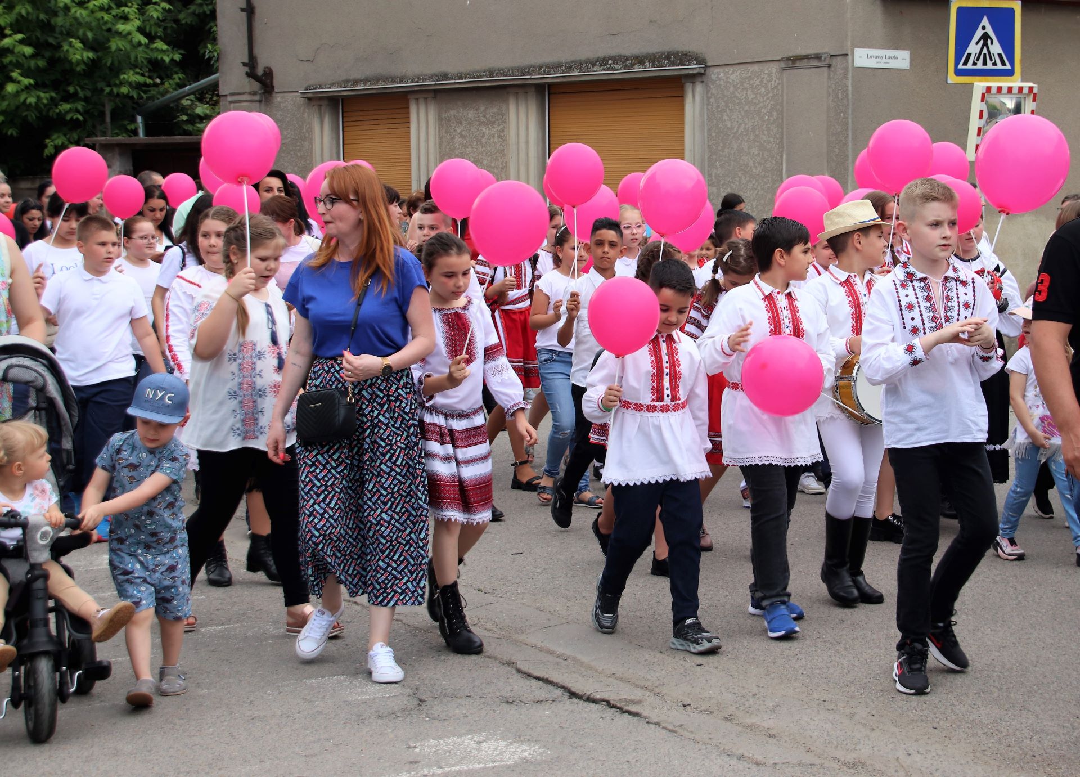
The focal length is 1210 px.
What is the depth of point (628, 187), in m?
10.477
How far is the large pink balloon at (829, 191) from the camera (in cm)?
950.0
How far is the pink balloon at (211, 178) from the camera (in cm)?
974.2
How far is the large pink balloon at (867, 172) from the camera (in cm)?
943.0
